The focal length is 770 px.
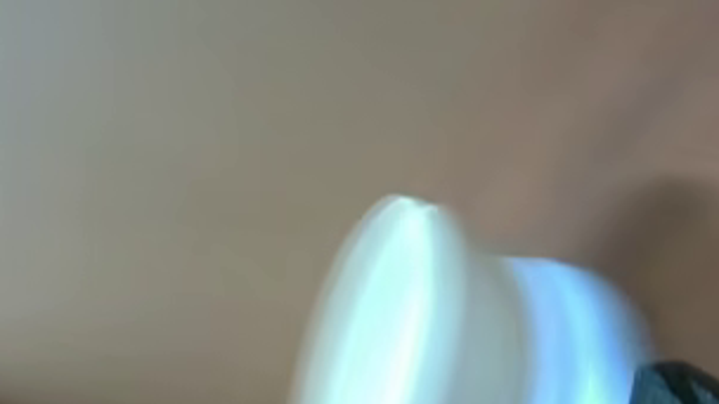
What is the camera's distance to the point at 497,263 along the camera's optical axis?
1.272 feet

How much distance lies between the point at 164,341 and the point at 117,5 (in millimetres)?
467

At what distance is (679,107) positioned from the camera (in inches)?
15.28

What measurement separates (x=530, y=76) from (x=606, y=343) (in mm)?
257

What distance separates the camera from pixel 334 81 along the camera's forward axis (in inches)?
27.02

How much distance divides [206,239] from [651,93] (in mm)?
534

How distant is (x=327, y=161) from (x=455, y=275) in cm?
41.5

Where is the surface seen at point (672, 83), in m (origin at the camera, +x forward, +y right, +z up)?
(0.401, 0.157, 0.061)

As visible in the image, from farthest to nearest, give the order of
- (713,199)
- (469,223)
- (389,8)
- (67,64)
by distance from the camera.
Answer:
(67,64)
(389,8)
(469,223)
(713,199)

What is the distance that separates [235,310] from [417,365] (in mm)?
613

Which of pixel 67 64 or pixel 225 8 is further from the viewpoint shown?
pixel 67 64

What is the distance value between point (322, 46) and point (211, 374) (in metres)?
0.513

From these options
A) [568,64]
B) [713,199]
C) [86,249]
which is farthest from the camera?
[86,249]

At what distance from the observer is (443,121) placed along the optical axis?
0.707 metres

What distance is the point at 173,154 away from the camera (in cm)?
75.5

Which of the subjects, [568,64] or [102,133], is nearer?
[568,64]

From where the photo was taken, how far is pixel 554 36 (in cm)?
55.2

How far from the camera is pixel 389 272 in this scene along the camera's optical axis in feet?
1.489

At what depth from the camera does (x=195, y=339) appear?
0.951 m

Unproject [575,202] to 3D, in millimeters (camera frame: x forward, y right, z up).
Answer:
(455, 122, 1)

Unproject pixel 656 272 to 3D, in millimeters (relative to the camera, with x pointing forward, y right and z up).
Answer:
(369, 133, -31)

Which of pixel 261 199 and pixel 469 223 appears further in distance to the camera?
pixel 261 199

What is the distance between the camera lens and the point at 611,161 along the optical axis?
17.04 inches
